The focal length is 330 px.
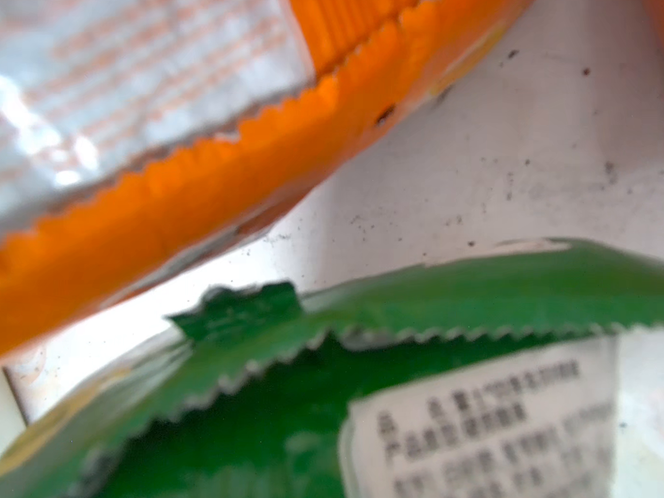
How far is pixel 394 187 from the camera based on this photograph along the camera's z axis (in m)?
0.102

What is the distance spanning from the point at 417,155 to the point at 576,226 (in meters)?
0.049

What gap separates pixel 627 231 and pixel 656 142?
0.071 ft

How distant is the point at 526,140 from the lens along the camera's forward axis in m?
0.090

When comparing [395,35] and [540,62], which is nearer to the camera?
[395,35]

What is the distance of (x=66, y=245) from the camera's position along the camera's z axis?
0.040 meters

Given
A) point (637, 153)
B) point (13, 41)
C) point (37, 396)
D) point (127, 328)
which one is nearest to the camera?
point (13, 41)

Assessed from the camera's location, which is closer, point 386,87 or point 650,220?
point 386,87

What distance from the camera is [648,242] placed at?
8.3cm

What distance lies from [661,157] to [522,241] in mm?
38

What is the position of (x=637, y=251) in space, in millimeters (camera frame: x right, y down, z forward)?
(85, 1, 84)

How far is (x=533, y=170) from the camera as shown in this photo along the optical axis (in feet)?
0.295

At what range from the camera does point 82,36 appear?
0.035m

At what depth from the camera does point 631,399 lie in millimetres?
90

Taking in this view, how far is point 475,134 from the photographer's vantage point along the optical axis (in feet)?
0.306

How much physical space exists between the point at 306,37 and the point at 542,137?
0.246 ft

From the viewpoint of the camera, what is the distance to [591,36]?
0.270ft

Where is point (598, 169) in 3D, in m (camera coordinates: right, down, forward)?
(0.073, -0.020, 0.085)

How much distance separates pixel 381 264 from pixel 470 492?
69 millimetres

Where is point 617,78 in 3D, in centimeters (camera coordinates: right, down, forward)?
(7.3, -4.0, 8.1)

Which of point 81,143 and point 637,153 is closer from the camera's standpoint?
point 81,143

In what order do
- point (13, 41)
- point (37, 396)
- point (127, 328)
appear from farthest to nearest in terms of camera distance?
point (37, 396) > point (127, 328) > point (13, 41)

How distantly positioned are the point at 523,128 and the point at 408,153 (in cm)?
3.2
